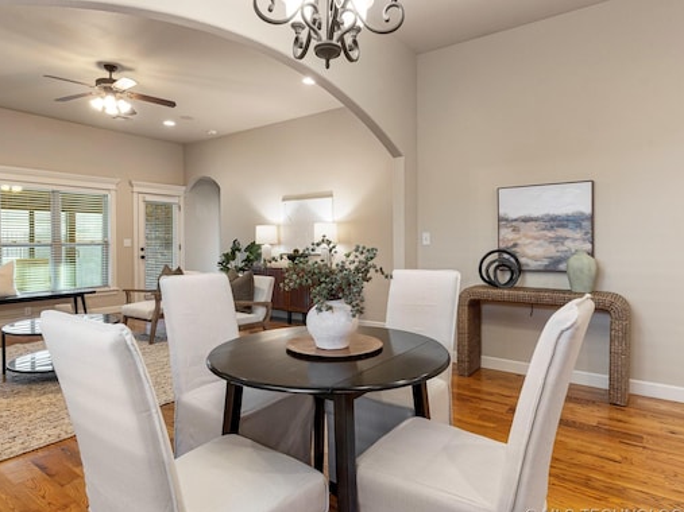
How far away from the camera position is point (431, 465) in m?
1.39

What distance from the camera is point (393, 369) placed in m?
1.51

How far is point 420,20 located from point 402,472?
3.39m

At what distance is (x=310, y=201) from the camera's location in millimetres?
5953

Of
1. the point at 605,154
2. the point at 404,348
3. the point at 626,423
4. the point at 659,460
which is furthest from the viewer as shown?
the point at 605,154

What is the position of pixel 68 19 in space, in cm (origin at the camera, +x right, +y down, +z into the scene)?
(-211, -183, 330)

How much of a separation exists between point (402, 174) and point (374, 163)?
142 cm

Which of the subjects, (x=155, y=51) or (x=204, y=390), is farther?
(x=155, y=51)

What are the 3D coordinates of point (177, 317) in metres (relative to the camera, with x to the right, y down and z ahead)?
(-0.77, 0.29, 2.04)

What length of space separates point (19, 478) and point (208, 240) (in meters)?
6.41

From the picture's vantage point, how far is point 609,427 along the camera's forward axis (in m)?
2.71

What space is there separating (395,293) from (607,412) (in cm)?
175

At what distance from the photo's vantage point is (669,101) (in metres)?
3.09

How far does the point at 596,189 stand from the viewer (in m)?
3.37

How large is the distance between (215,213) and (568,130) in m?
6.60

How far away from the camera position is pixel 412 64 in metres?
4.12

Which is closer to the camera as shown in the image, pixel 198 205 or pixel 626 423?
pixel 626 423

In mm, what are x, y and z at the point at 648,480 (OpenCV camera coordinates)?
(1472, 1079, 2135)

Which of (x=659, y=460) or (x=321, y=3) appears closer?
(x=659, y=460)

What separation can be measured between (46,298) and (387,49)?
5.23m

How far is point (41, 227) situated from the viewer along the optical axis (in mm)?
6204

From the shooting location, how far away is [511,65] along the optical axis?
370cm

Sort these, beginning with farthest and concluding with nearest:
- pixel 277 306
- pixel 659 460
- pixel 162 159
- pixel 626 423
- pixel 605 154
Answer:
pixel 162 159, pixel 277 306, pixel 605 154, pixel 626 423, pixel 659 460
